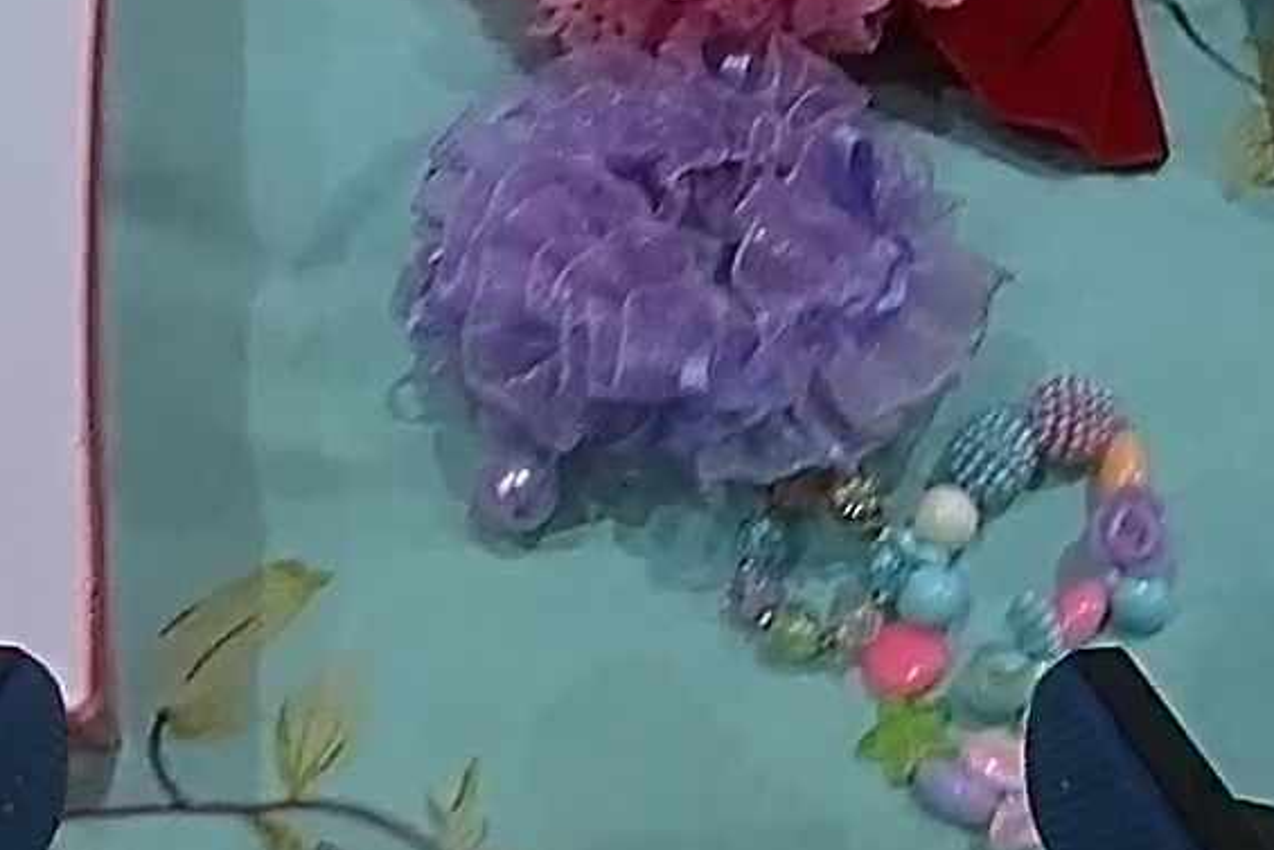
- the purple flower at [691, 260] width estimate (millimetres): 72
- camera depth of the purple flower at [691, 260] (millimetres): 188
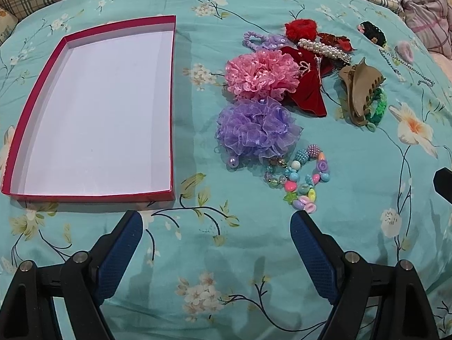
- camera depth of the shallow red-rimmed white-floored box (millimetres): 217
